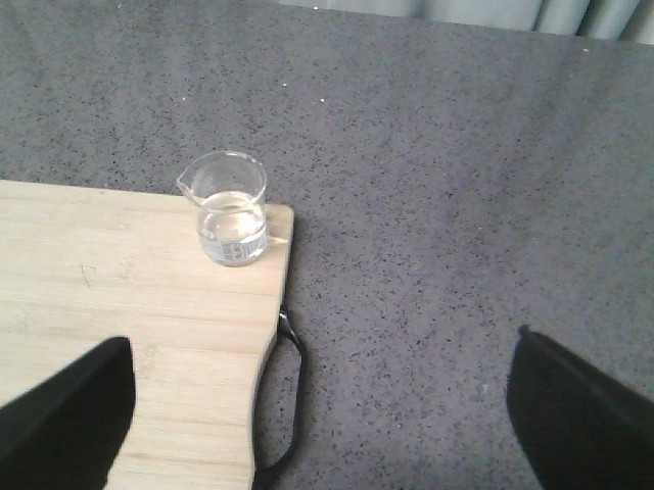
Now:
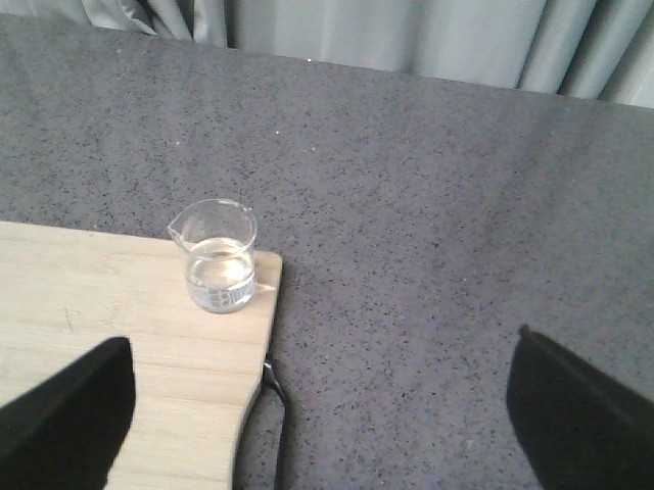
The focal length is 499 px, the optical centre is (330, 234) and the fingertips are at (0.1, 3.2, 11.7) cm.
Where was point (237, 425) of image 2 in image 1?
[255, 373]
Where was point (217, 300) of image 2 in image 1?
[229, 253]
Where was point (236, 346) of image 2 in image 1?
[251, 298]
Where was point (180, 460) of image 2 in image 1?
[200, 407]
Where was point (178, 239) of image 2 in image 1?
[188, 193]
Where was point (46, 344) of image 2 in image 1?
[64, 300]
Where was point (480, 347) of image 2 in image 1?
[496, 295]
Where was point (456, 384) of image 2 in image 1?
[471, 331]
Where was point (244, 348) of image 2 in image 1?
[259, 300]
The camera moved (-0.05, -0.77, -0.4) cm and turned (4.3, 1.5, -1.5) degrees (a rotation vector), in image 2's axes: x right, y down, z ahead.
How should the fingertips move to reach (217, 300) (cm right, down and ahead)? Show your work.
In image 1: (229, 253)
Lens distortion: small
Corrected for the turn = (229, 253) rotated by (-4.3, -1.5, 1.5) degrees = (214, 288)
Shift in y = 288 − 300 = -12 px
Pixels from centre = 288 − 234 = 54 px
Depth = (focal length × move down − pixels from centre × move ahead) / shift = (499 × (-0.77) − 54 × (-0.4)) / (-12) = (-384.23 − (-21.6)) / (-12) = -362.63 / (-12) = 30.2 cm
Right of the camera = (x − centre x) × depth / focal length = (217 − 330) × 30.2 / 499 = -6.8 cm
Down from the camera = (y − centre y) × depth / focal length = (300 − 234) × 30.2 / 499 = 4.0 cm
Offset = (right, down, depth) − fingertips = (-6.8, 4.0, 30.2) − (0.1, 3.2, 11.7) = (-6.9, 0.8, 18.5) cm
Would closing now pinch that exact spot? no
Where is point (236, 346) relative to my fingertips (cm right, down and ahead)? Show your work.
In image 1: (251, 298)
Lens distortion: small
Corrected for the turn = (251, 298) rotated by (-4.3, -1.5, 1.5) degrees = (234, 335)
Shift in y = 335 − 346 = -11 px
Pixels from centre = 335 − 234 = 101 px
Depth = (focal length × move down − pixels from centre × move ahead) / shift = (499 × (-0.77) − 101 × (-0.4)) / (-11) = (-384.23 − (-40.4)) / (-11) = -343.83 / (-11) = 31.3 cm
Right of the camera = (x − centre x) × depth / focal length = (236 − 330) × 31.3 / 499 = -5.9 cm
Down from the camera = (y − centre y) × depth / focal length = (346 − 234) × 31.3 / 499 = 7.0 cm
Offset = (right, down, depth) − fingertips = (-5.9, 7.0, 31.3) − (0.1, 3.2, 11.7) = (-6.0, 3.8, 19.6) cm
Would closing now pinch that exact spot? no
